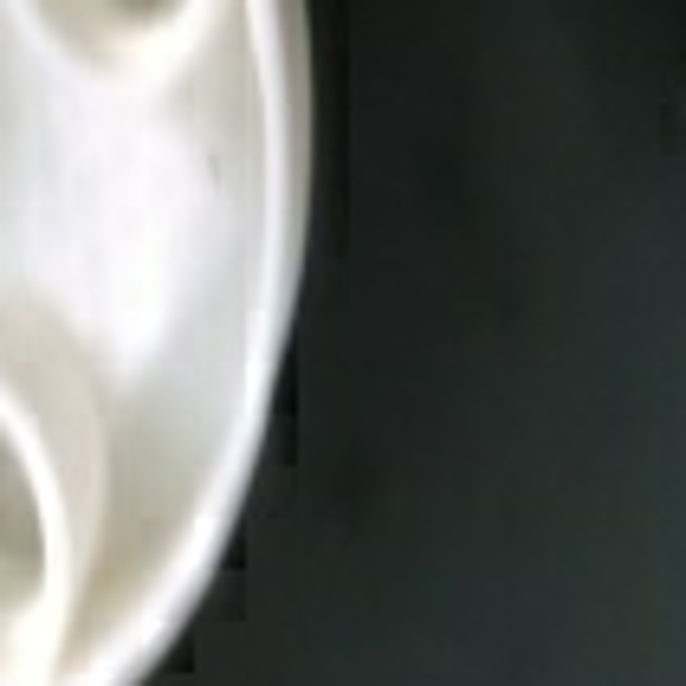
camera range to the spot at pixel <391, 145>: 0.165 meters
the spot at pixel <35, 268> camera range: 0.165 meters
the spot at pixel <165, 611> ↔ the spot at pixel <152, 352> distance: 0.023 meters
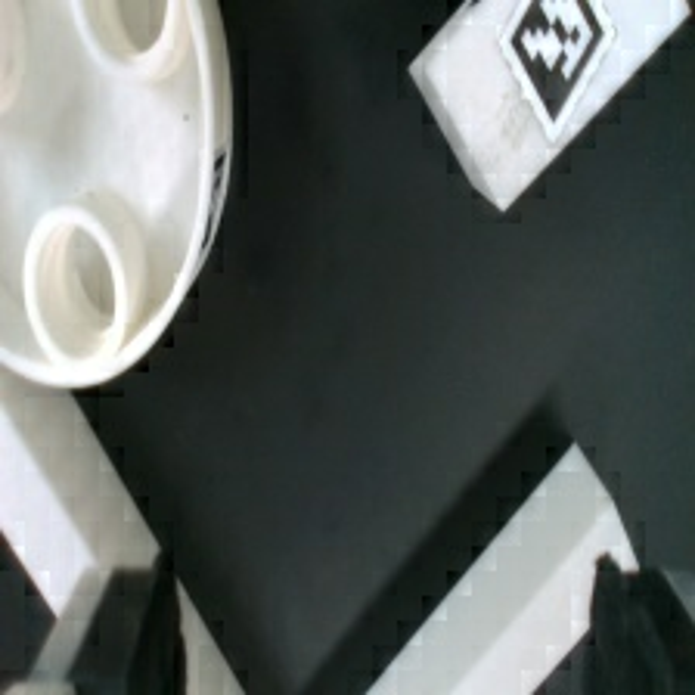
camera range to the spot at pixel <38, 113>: 0.168 meters
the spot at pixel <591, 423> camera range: 0.203 meters
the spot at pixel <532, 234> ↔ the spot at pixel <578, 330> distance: 0.030 meters
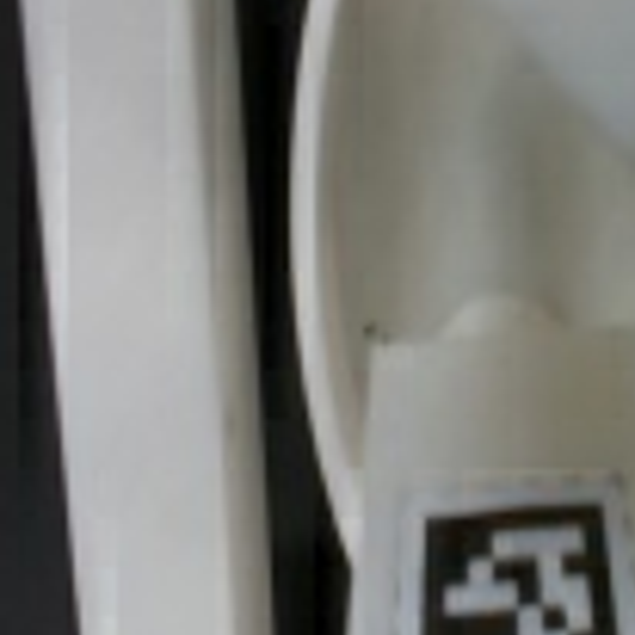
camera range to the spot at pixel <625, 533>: 0.099 meters
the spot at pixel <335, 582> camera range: 0.162 meters
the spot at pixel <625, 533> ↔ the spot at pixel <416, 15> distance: 0.059 meters
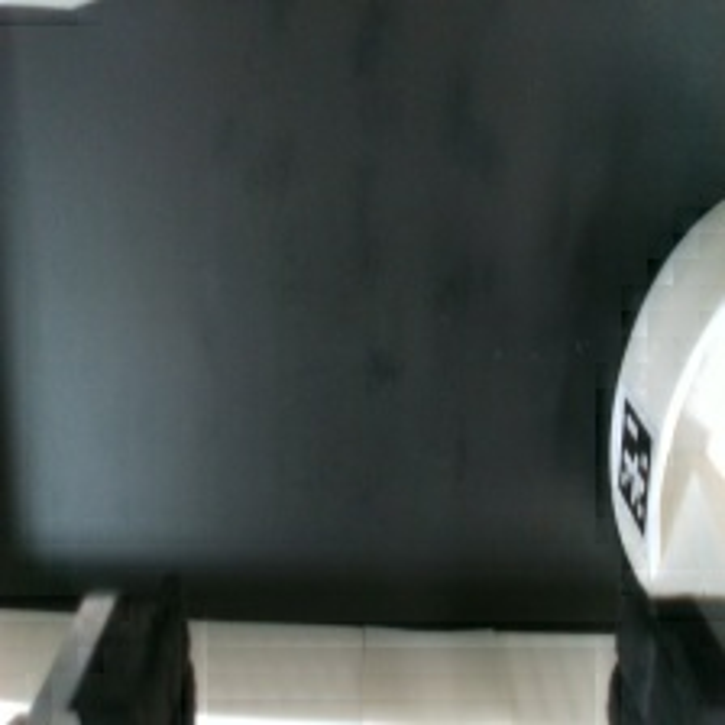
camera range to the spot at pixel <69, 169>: 0.173 meters
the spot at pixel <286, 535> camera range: 0.197 meters
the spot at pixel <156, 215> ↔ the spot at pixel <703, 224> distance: 0.184 meters
